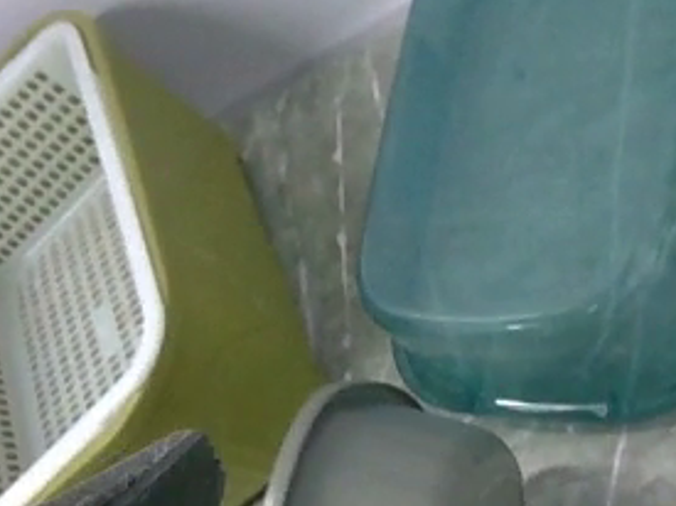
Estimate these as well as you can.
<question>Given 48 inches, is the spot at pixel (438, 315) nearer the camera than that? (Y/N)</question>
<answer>Y</answer>
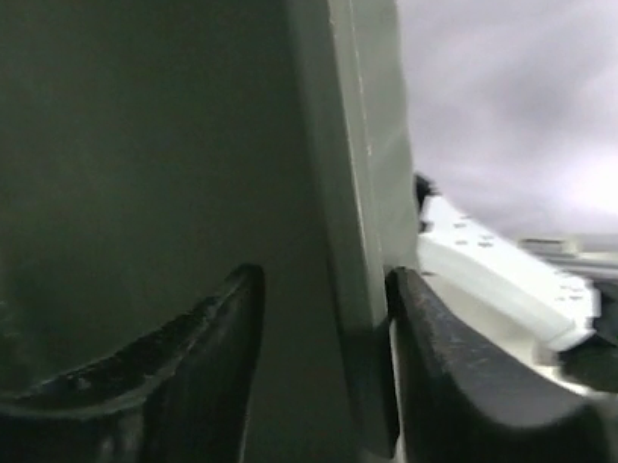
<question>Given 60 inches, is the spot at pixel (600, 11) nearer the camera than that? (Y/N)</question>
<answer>Y</answer>
